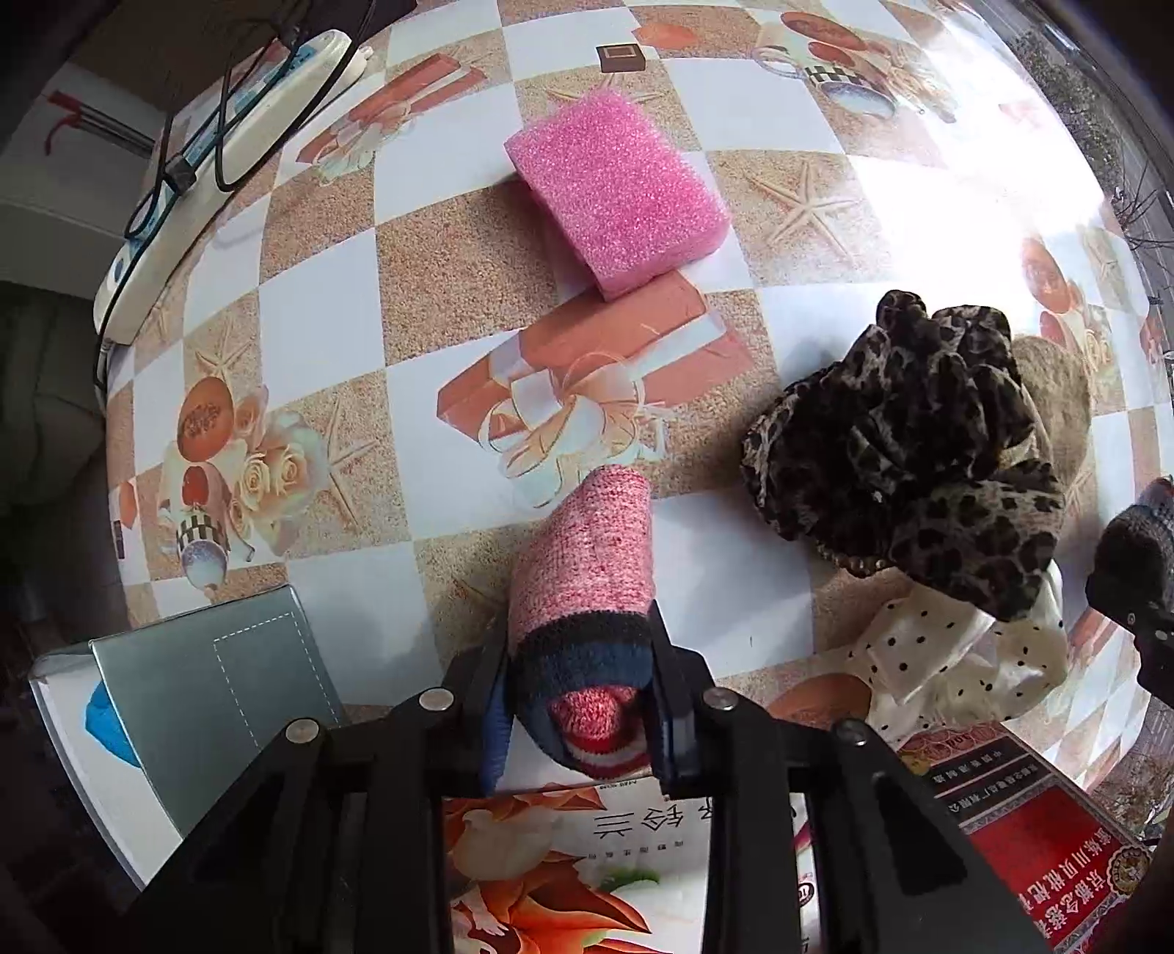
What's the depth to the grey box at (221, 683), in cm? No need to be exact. 10 cm
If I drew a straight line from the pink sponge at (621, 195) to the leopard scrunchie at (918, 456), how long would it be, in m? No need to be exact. 0.11 m
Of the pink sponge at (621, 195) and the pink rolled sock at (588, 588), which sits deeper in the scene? the pink sponge
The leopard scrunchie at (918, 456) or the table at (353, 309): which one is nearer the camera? the leopard scrunchie
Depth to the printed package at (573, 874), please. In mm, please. 98 mm
